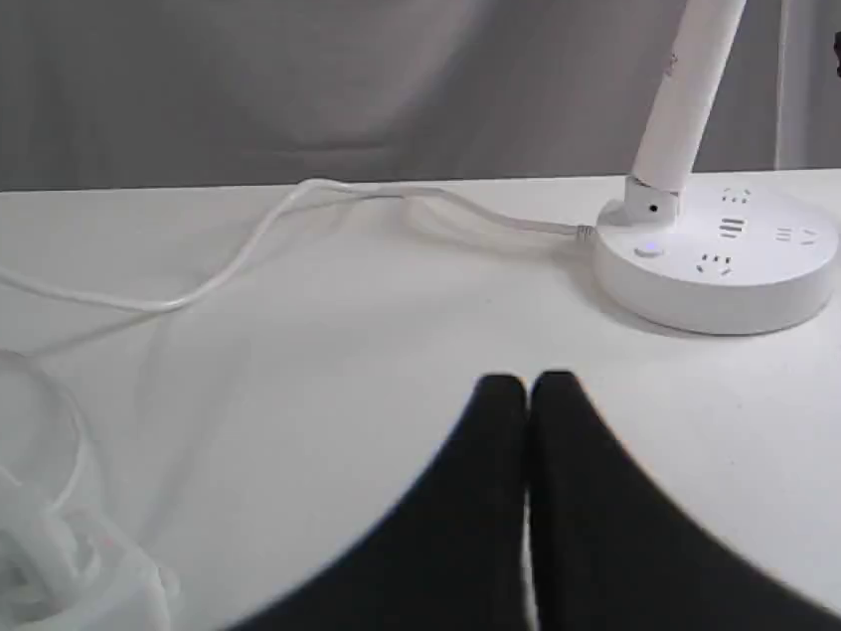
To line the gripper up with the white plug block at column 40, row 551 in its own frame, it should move 16.5 centimetres to the left and 14.5 centimetres down.
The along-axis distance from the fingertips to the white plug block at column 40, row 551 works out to 15.2 centimetres.
